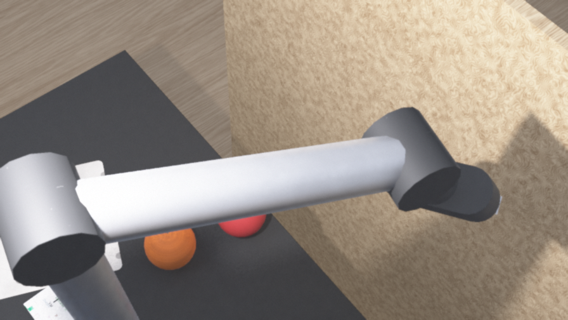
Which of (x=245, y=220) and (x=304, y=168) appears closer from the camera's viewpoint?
(x=304, y=168)

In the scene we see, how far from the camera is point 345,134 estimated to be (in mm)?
1386

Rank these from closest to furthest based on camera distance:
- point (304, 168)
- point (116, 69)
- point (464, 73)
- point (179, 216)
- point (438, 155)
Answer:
point (179, 216) < point (304, 168) < point (438, 155) < point (464, 73) < point (116, 69)

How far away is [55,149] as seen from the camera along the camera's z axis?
4.176ft

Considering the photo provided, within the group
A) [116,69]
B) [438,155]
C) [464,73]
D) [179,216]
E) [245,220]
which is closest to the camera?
[179,216]

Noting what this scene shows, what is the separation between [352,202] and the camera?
5.006 feet

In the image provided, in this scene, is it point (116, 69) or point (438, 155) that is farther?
point (116, 69)

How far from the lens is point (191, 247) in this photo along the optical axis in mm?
1127

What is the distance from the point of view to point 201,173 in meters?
0.617

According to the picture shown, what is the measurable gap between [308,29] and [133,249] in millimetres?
470

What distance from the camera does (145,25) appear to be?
2.585 metres

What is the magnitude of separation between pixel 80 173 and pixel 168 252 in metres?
0.248

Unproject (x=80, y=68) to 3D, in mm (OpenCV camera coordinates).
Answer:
(-671, -302, 2476)

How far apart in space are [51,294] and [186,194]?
1.934 feet

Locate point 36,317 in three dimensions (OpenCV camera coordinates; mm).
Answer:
(-358, 227, 1084)

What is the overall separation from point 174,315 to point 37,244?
61.8 cm

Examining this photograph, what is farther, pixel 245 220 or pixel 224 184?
pixel 245 220

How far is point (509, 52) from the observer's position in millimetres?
912

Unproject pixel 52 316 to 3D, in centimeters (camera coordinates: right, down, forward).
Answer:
(-33.5, 22.6, 108.5)

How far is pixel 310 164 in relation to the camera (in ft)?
2.163

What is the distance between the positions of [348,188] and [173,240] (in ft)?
1.616

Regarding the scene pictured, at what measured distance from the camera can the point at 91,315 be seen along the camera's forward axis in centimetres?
68.6

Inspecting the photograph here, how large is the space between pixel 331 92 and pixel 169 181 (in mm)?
774
